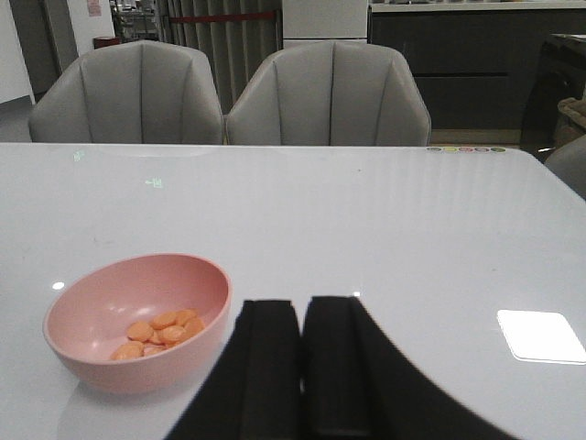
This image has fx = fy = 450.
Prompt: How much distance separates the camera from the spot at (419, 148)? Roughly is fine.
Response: Roughly 84 cm.

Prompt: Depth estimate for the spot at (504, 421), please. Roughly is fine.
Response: Roughly 31 cm.

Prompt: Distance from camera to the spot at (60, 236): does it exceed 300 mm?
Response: Yes.

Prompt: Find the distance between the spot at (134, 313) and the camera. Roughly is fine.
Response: Roughly 40 cm.

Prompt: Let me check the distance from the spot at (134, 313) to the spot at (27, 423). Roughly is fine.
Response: Roughly 11 cm.

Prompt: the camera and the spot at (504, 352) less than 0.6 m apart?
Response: Yes.

